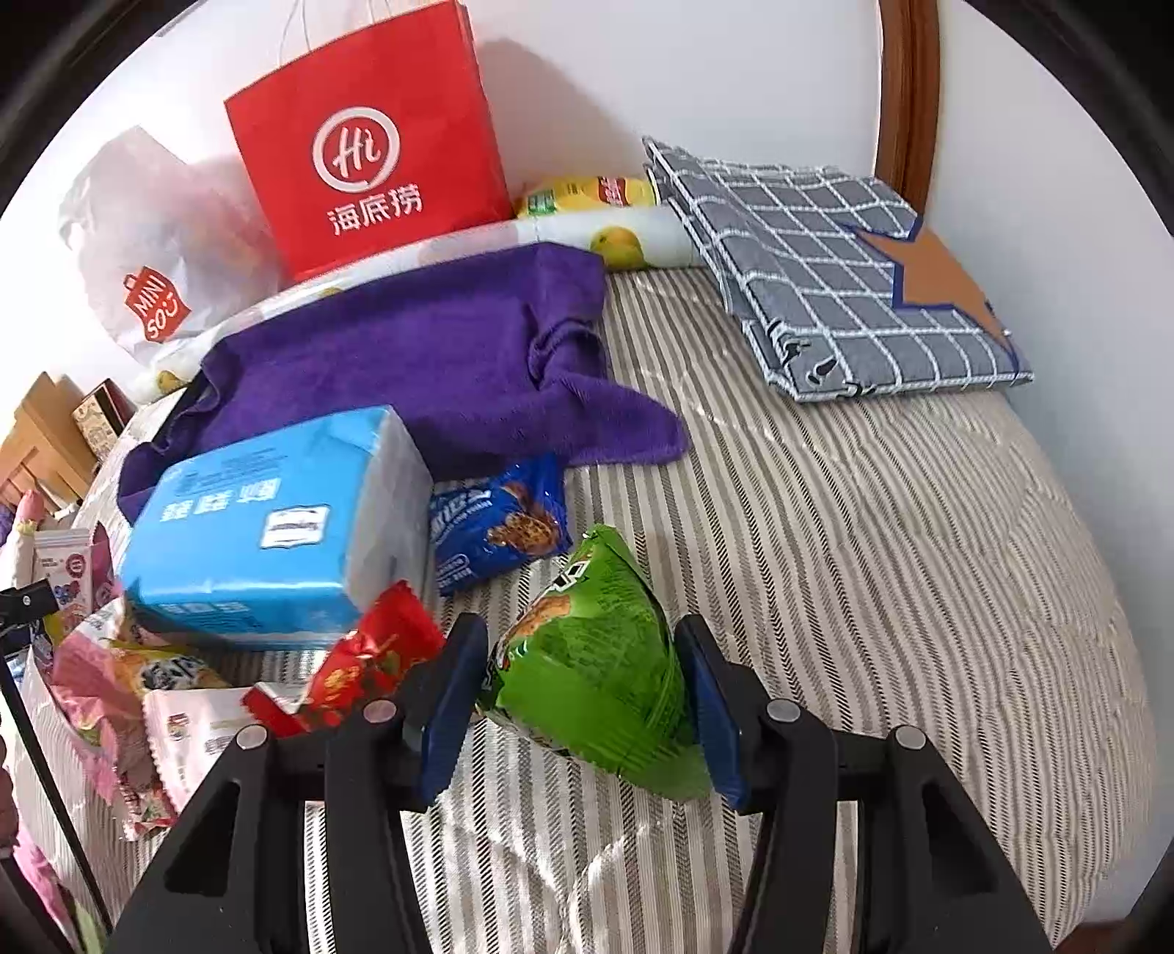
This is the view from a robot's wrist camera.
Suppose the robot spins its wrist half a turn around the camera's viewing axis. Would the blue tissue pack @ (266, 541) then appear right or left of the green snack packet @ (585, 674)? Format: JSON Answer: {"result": "right"}
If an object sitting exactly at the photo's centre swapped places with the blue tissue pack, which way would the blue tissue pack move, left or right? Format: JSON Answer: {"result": "right"}
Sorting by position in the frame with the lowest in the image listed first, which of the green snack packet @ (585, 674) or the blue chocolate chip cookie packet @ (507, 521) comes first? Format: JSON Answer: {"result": "the green snack packet"}
